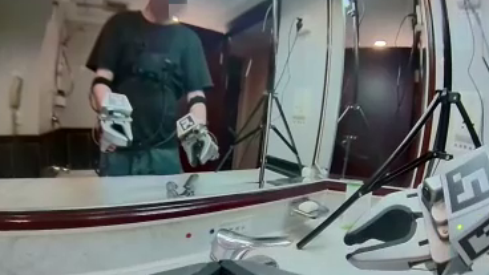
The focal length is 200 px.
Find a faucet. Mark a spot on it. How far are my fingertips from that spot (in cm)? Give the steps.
Where the fingertips would meet: pixel (231, 252), depth ~ 11.0 cm
Faucet: pixel (229, 245), depth ~ 29.1 cm
Forward = object depth - fingertip depth = 29.1 - 11.0 = 18.1 cm
Right of the fingertips ~ 0.9 cm
Down from the fingertips ~ 7.6 cm
Total distance = sqrt(forward**2 + right**2 + down**2) = sqrt(18.1**2 + 0.9**2 + 7.6**2) = 19.7 cm
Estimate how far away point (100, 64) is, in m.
0.712
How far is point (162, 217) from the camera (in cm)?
34.2
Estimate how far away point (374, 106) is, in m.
0.726
